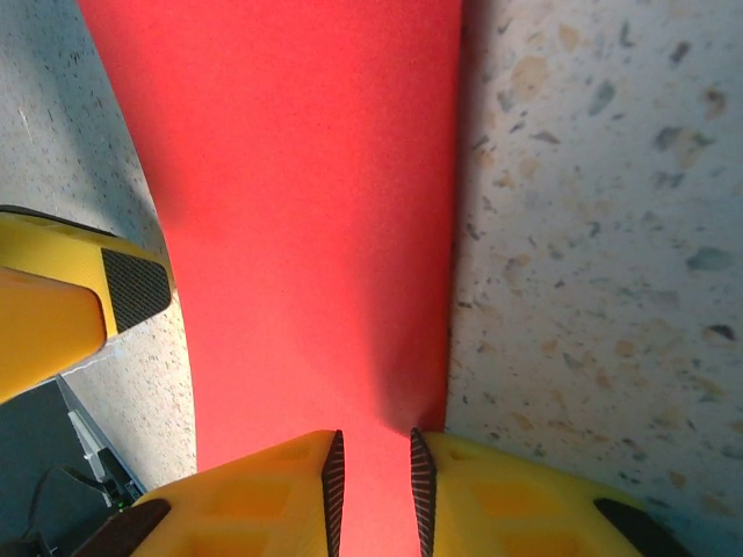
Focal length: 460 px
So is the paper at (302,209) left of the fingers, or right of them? Left.
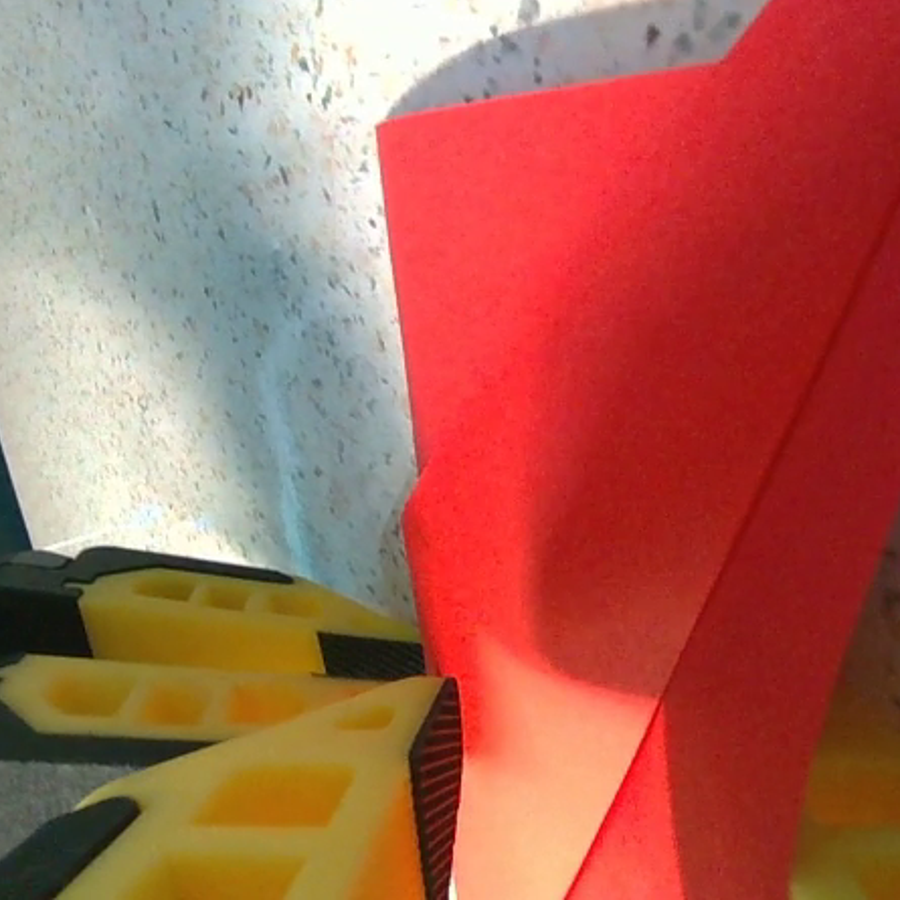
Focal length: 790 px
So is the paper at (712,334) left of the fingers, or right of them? Right.
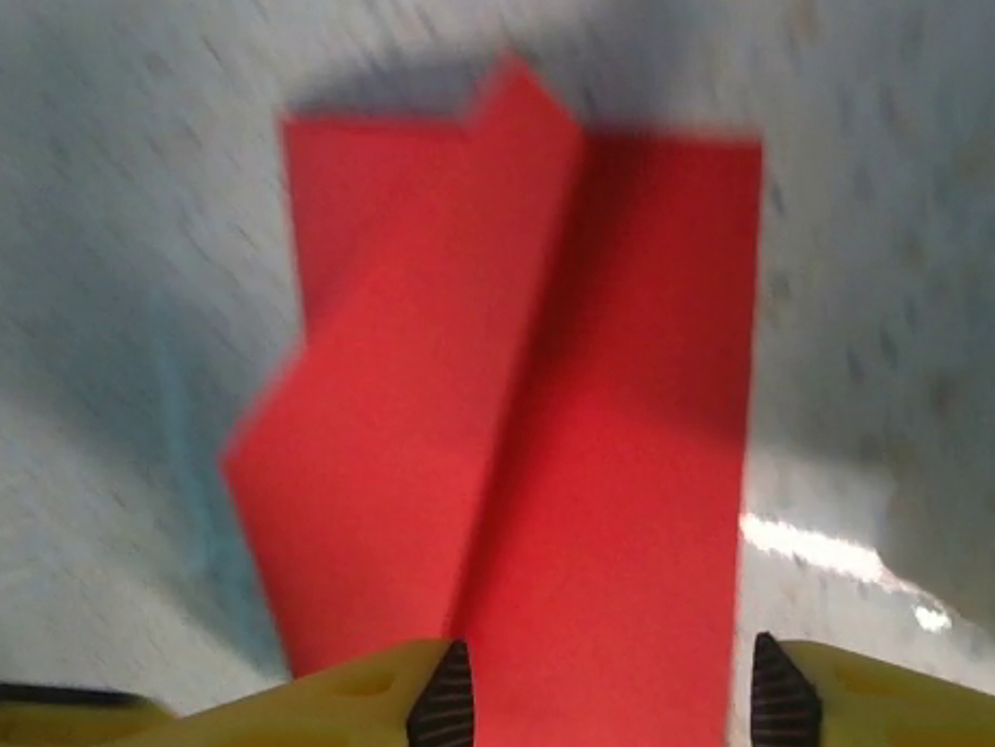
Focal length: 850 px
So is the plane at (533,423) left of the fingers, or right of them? Left.
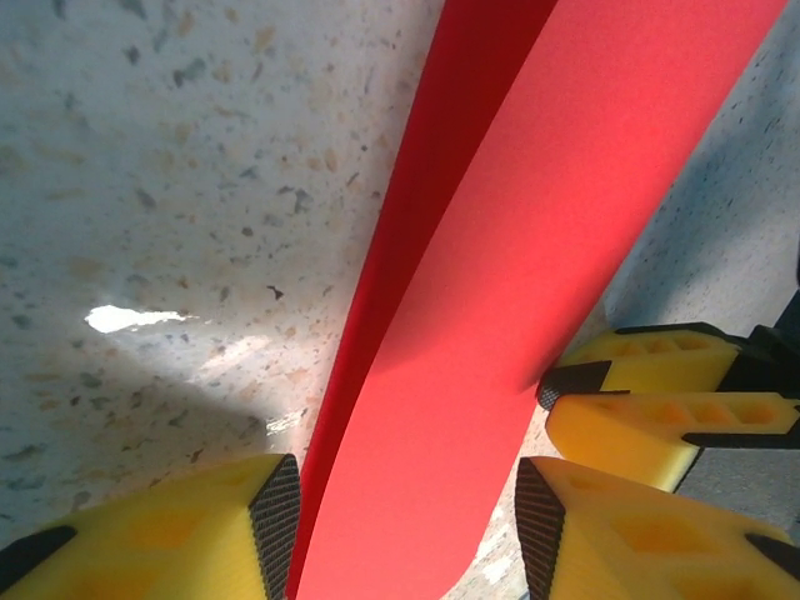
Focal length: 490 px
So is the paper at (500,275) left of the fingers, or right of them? Right.
